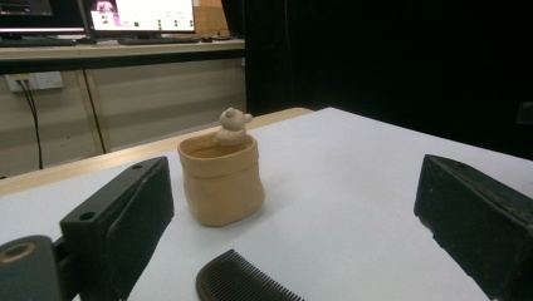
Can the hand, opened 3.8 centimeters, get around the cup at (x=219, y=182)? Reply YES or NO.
NO
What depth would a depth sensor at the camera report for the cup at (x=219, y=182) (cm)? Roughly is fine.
25 centimeters
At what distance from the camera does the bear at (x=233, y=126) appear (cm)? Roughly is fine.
28 centimeters
